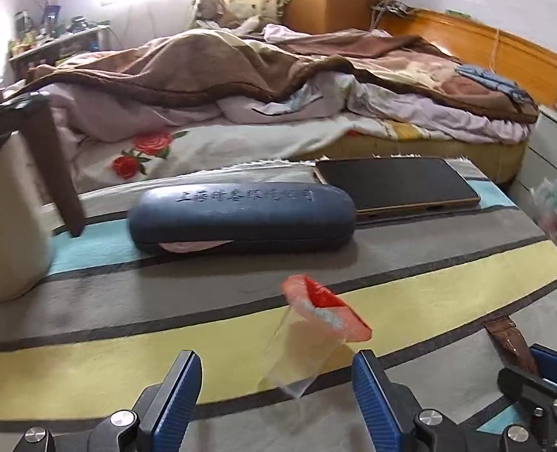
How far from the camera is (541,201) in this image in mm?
755

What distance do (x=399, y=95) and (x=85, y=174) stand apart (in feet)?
2.621

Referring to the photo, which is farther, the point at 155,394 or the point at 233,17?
the point at 233,17

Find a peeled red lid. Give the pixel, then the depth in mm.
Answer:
(344,319), 126 mm

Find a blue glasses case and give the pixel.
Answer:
(242, 217)

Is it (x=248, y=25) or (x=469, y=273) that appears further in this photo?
(x=248, y=25)

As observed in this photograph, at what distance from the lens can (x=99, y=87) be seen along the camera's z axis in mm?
490

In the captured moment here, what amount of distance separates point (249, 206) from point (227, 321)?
0.072m

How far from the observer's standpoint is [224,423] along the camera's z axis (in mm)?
117

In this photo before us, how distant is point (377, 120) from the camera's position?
2.427 ft

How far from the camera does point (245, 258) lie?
0.194 metres

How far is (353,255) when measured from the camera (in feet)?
0.662

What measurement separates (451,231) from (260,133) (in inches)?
18.66

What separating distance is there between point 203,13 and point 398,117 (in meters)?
2.040

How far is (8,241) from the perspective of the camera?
139 mm

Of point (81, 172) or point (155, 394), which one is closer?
point (155, 394)

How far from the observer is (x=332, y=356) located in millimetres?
146

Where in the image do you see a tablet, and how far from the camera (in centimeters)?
(396, 187), 26.0 centimeters

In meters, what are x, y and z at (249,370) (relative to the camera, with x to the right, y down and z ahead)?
(-0.014, 0.068, 0.138)

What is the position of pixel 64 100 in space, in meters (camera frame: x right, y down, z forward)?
(-0.371, -0.239, 0.434)
